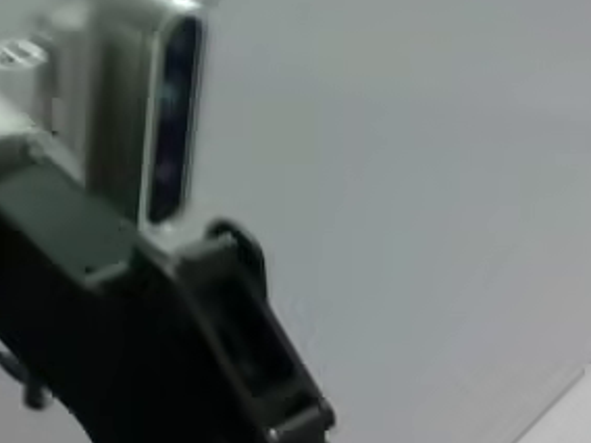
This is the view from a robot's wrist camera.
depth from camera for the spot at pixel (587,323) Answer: 91.1 centimeters
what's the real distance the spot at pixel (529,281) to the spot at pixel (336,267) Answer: 16.5 centimeters
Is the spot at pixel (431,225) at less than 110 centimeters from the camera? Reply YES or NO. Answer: YES
